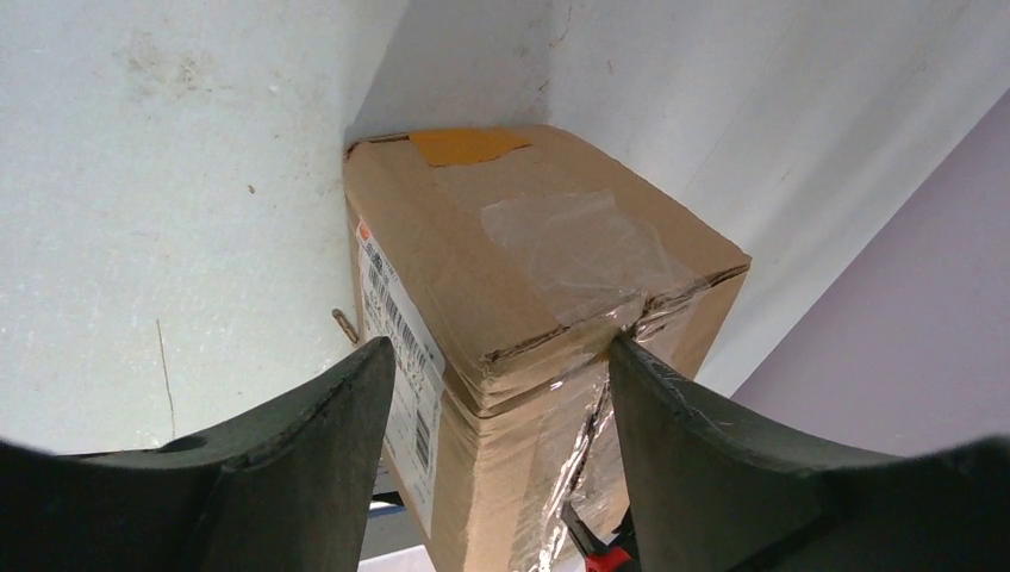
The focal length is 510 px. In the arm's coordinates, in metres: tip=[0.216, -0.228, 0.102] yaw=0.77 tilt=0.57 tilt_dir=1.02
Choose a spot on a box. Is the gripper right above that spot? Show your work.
Box: pixel (512, 263)
Where the gripper would land: (500, 348)
Gap right in the image ≈ 0.010 m
Gap up in the image ≈ 0.023 m
Image right, in the arm's axes = (cos(yaw), sin(yaw)) = (cos(0.77), sin(0.77)) = (0.718, 0.696)
Image up, in the arm's axes = (-sin(yaw), cos(yaw)) = (-0.696, 0.718)
Move = gap right × image right + gap up × image up = 0.010 × (0.718, 0.696) + 0.023 × (-0.696, 0.718) = (-0.009, 0.023) m
Goal = tip + move = (0.216, -0.228) + (-0.009, 0.023) = (0.207, -0.205) m
Length of the move = √((-0.009)² + 0.023²) = 0.025 m
Lined up (within 0.02 m)? 0.025 ≥ 0.02, so no
